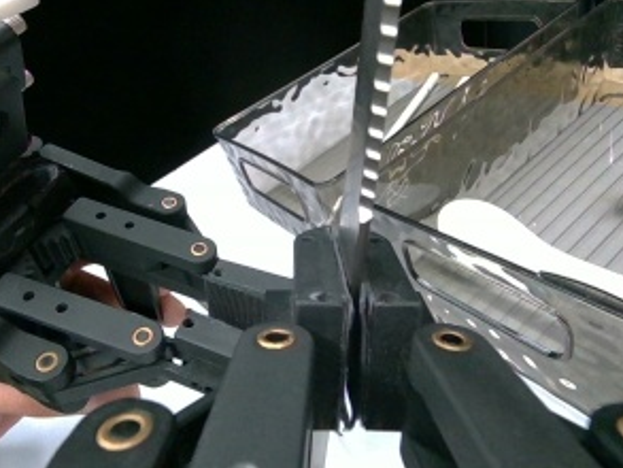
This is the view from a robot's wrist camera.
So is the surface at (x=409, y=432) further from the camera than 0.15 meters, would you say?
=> no
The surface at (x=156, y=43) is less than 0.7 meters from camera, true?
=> no
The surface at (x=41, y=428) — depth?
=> Approximately 0.297 meters.
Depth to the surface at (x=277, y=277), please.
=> 0.139 meters or so.
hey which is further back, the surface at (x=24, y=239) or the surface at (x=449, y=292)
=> The surface at (x=449, y=292) is further away.
